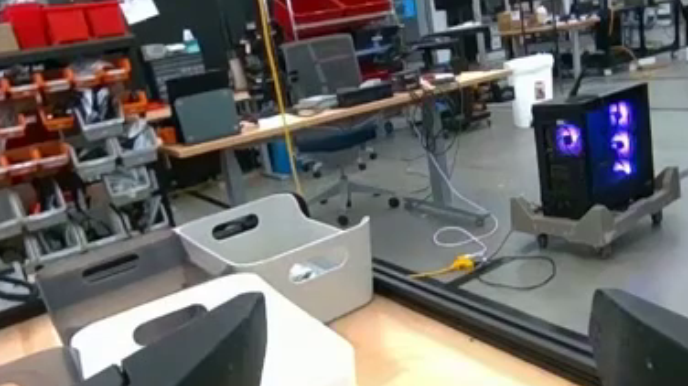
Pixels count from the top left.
In which lateral direction, left or right, does the white bin near [311, 257] sit relative to the gripper?
A) left B) right
A

Compute the distance along the gripper's forward axis from the finger tips to the white bin near [311, 257].
A) 5 inches B) 15 inches C) 7 inches D) 10 inches
B

